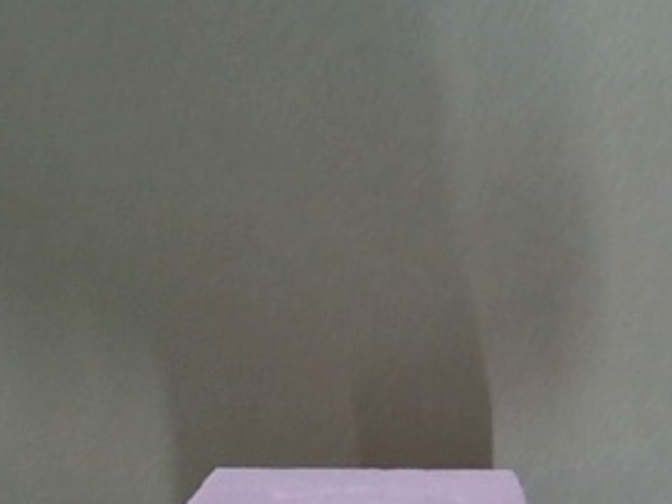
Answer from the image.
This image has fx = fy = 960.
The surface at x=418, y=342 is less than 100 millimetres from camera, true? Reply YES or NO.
NO
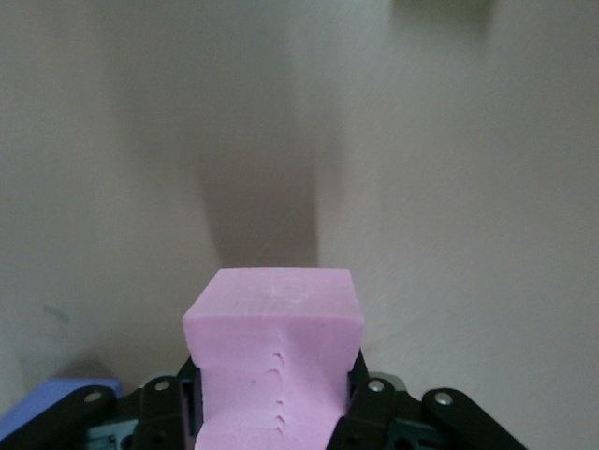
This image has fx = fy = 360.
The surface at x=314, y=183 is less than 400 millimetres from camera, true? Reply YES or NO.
YES
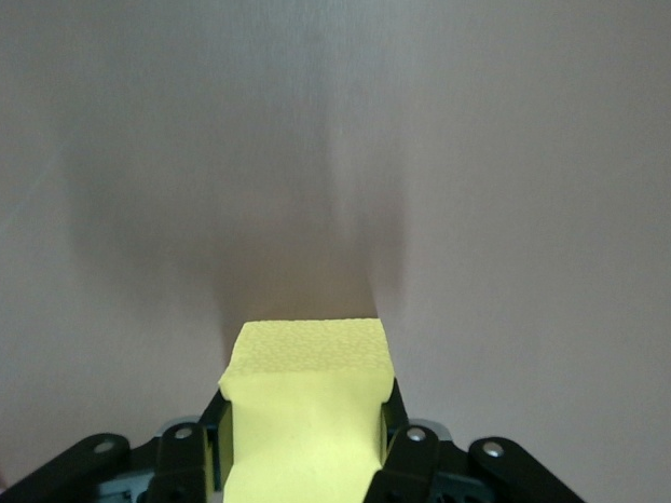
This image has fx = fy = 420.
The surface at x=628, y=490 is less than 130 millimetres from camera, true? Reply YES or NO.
NO
